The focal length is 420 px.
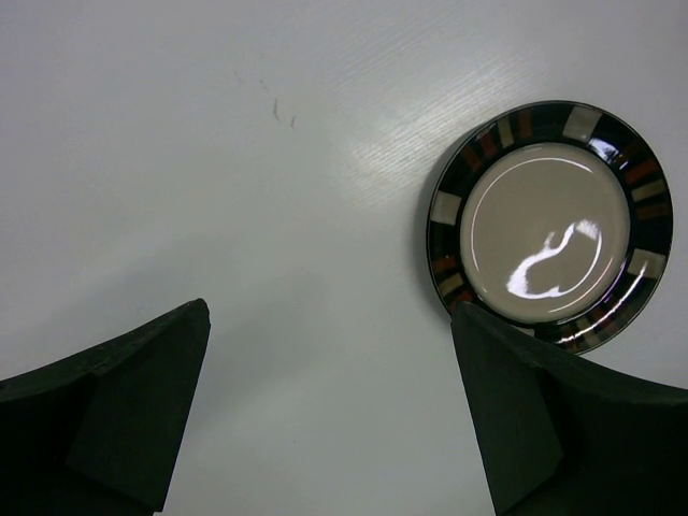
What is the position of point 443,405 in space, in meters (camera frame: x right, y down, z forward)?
(0.089, 0.138, 0.393)

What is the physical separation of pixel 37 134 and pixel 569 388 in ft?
1.334

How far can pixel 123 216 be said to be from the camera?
0.347 metres

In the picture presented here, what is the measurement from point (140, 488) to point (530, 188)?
358 mm

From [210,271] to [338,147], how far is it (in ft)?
0.496

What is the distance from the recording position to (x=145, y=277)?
35.5cm

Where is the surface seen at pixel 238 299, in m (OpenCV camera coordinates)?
(-0.095, 0.035, 0.364)

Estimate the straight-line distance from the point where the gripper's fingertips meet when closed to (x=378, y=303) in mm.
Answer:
230

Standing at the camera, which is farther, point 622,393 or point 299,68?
point 299,68

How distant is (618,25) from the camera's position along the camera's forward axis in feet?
1.195

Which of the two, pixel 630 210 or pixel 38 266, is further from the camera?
pixel 630 210

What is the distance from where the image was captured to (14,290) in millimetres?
346

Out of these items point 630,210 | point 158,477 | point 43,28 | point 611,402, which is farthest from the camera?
point 630,210

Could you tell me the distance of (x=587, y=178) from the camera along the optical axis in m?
0.369

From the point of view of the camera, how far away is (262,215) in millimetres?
357

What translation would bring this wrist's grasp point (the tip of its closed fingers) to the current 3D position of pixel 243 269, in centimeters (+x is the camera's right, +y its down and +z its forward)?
(-8.3, -0.9, 21.2)

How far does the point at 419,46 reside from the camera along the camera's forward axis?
352mm

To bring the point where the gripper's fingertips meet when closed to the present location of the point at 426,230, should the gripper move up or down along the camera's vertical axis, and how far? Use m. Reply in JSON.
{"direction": "up", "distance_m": 0.042}

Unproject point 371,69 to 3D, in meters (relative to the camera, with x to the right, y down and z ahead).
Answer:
(0.020, -0.158, 0.350)

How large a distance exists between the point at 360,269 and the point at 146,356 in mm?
274

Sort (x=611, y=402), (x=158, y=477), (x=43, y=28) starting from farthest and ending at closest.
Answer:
(x=43, y=28), (x=158, y=477), (x=611, y=402)

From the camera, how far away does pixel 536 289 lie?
379mm

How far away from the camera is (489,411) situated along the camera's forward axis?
11.2 centimetres

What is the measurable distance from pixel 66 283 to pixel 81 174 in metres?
0.091

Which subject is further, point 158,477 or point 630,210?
point 630,210

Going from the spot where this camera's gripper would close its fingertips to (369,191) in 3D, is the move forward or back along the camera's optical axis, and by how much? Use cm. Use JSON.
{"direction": "forward", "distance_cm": 21.4}
